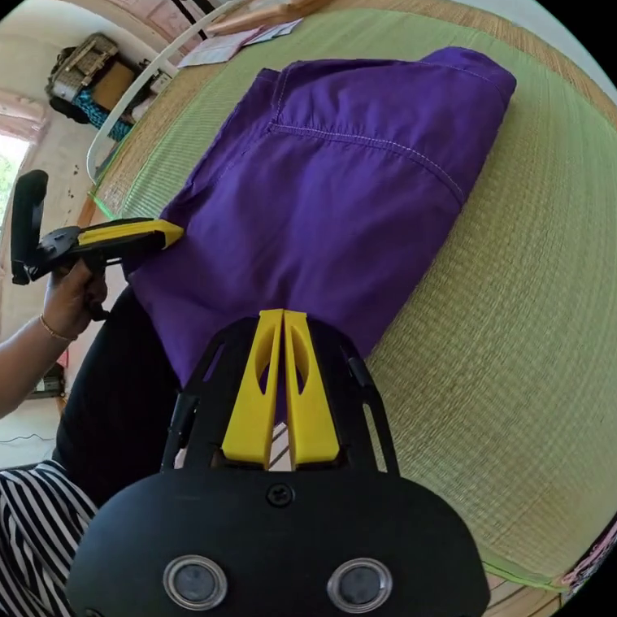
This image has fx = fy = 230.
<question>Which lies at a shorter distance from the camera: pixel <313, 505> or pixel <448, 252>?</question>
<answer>pixel <313, 505></answer>
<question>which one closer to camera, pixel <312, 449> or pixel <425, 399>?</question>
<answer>pixel <312, 449></answer>
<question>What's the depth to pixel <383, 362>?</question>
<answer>approx. 22.4 cm</answer>
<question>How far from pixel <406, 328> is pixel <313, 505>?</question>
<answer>approx. 20.7 cm</answer>
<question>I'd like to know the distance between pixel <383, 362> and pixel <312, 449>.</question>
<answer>approx. 18.0 cm</answer>
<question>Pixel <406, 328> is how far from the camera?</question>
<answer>approx. 22.2 cm</answer>
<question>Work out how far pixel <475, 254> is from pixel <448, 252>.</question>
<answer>approx. 3.0 cm</answer>
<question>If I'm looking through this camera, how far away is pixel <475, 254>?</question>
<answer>approx. 20.2 cm</answer>
